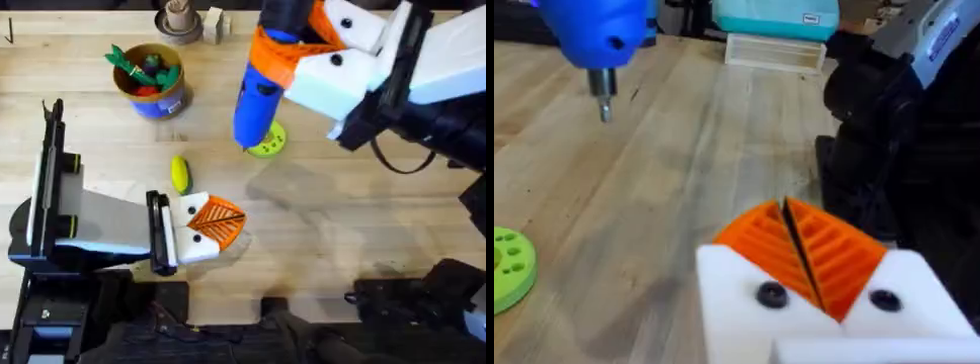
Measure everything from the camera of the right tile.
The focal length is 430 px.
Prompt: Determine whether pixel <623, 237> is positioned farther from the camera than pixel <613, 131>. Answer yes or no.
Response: no

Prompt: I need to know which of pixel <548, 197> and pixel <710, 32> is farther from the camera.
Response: pixel <710, 32>

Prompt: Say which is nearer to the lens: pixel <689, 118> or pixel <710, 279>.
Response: pixel <710, 279>

